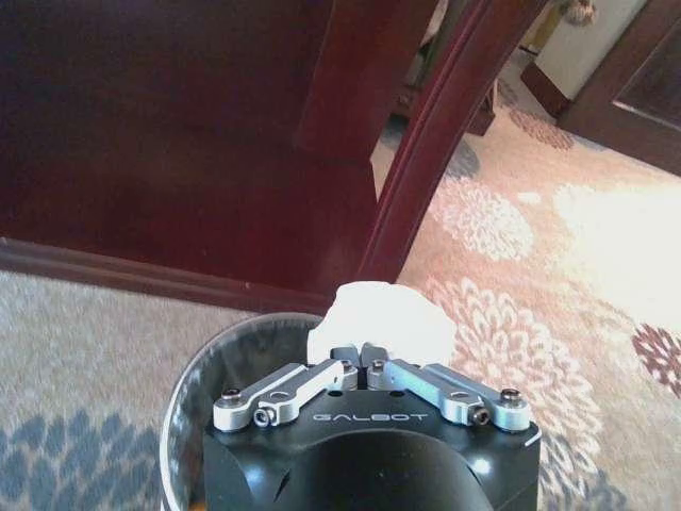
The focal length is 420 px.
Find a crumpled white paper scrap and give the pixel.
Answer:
(381,322)

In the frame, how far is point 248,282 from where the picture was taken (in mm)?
616

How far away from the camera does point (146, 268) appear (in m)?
0.582

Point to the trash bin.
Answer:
(202, 393)
